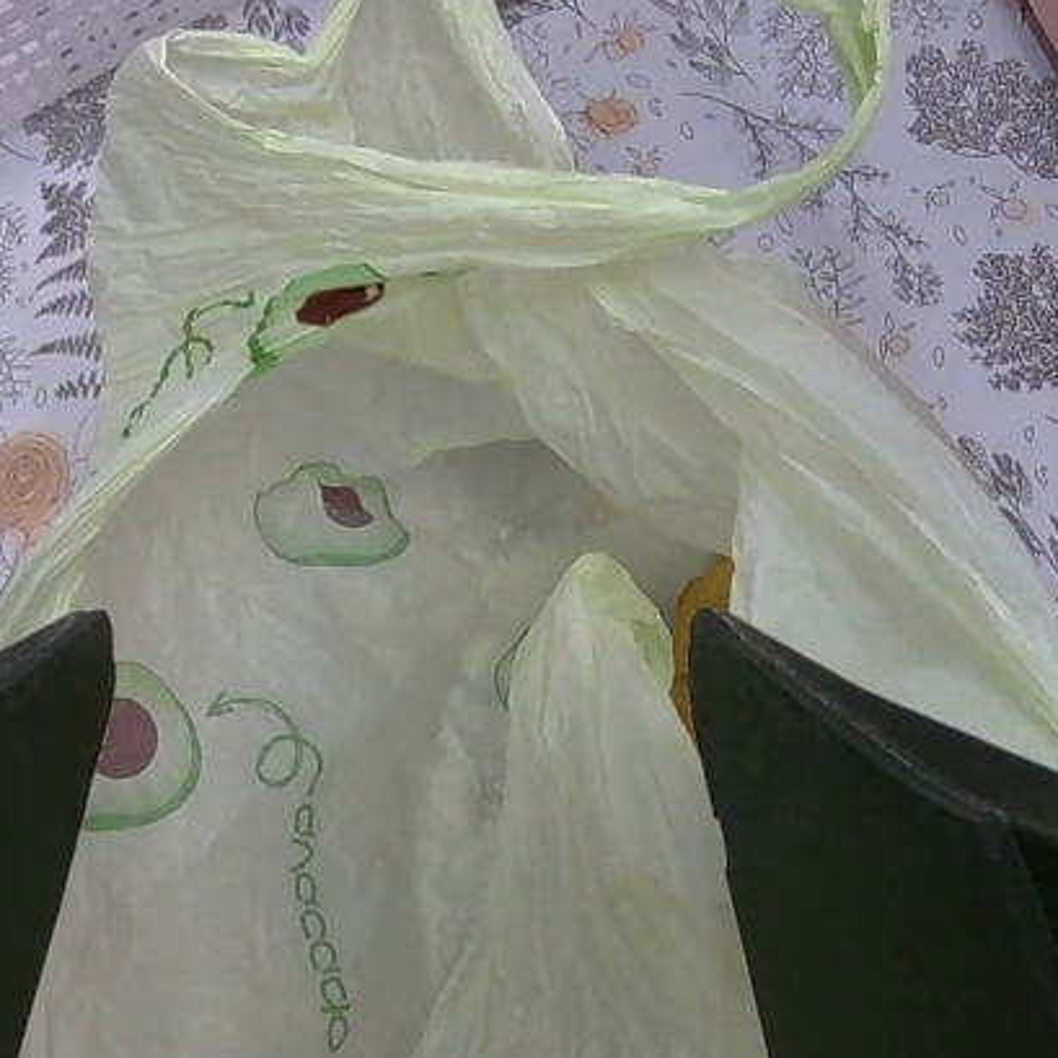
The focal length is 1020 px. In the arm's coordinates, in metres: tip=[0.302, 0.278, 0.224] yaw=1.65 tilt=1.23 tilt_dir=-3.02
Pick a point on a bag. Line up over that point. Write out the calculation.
Bag: at (397, 867)
Spot straight below the gripper: (483, 771)
Error right in the picture ≈ -0.028 m
Error up in the picture ≈ -0.030 m
Picture right, in the arm's axes = (cos(yaw), sin(yaw)) = (cos(1.65), sin(1.65)) = (-0.079, 0.997)
Picture up, in the arm's axes = (-sin(yaw), cos(yaw)) = (-0.997, -0.079)
Move = error right × picture right + error up × picture up = -0.028 × (-0.079, 0.997) + (-0.030) × (-0.997, -0.079) = (0.032, -0.026) m
Goal = tip + move = (0.302, 0.278) + (0.032, -0.026) = (0.334, 0.252) m
Length of the move = √(0.032² + (-0.026)²) = 0.041 m
Already lined up (within 0.02 m)? 0.041 ≥ 0.02, so no
